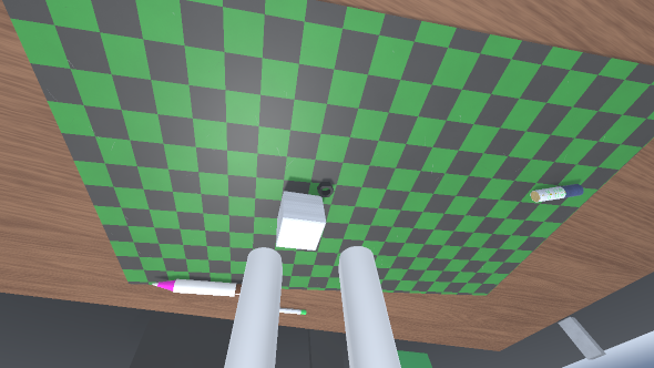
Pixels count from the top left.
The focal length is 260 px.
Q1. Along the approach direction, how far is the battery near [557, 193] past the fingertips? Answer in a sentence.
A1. Measured along the approach axis, the fingertips are short of the battery near [557, 193] by 173 mm.

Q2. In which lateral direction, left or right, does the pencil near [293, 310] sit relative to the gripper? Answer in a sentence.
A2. The lateral correction needed for the pencil near [293, 310] is to the left.

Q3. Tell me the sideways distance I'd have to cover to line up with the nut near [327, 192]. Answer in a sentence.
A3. The left/right displacement of the nut near [327, 192] relative to the tool tip is 23 mm right.

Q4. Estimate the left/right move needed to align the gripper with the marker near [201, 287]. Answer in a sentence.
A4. Compared with the fingertips, the marker near [201, 287] sits off to the side by 155 mm left.

